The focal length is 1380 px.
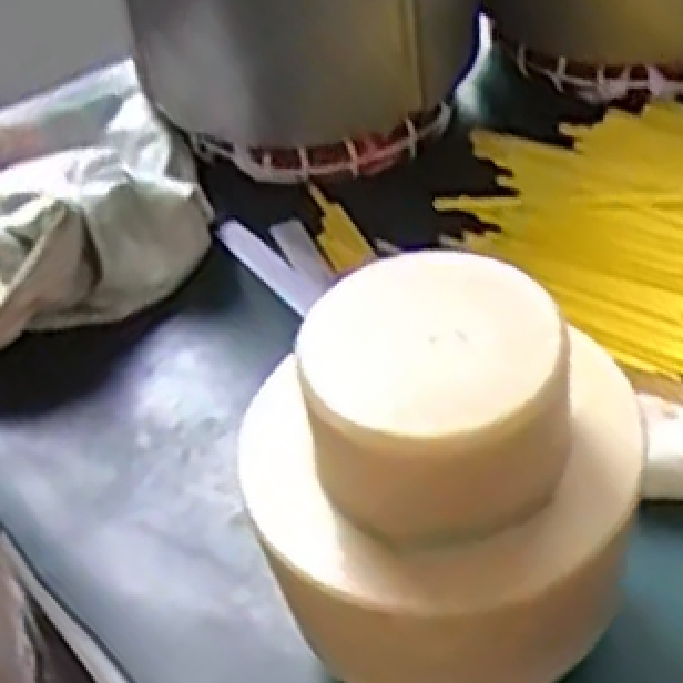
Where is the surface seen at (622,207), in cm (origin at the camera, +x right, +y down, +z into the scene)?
(11.4, -5.4, 55.0)

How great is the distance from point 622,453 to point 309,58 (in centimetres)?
28.0

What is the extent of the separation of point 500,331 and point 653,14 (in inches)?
12.16

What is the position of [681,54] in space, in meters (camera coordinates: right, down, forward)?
(0.156, -0.132, 0.621)

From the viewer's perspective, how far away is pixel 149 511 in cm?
49.7

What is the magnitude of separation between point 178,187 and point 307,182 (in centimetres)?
6.6

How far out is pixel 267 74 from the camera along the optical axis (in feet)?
1.959

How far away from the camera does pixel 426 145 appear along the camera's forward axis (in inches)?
24.66

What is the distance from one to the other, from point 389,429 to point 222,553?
144mm

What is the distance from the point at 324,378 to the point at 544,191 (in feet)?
0.810

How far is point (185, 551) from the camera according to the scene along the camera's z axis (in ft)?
1.562

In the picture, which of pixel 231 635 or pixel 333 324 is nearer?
pixel 333 324

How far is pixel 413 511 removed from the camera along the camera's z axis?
353 millimetres

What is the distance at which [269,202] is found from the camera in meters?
0.624

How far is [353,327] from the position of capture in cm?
36.4

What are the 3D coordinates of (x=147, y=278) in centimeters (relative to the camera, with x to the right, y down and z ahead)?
(-7.7, -2.5, 56.6)

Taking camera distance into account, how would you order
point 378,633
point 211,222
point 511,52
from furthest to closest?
point 511,52 → point 211,222 → point 378,633

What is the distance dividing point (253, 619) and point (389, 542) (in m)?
0.114

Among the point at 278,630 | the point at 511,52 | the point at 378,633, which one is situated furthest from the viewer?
the point at 511,52

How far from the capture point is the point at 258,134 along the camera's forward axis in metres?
0.615

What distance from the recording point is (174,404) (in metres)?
0.535

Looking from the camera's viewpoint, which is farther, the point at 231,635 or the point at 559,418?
the point at 231,635

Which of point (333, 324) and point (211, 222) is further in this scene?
point (211, 222)
